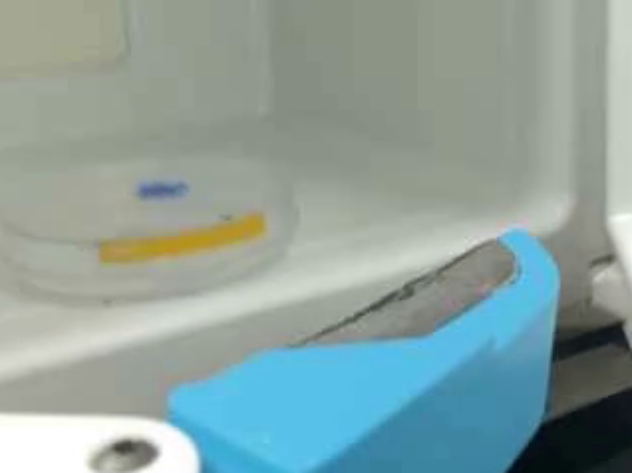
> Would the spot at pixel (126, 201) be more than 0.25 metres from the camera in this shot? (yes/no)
yes
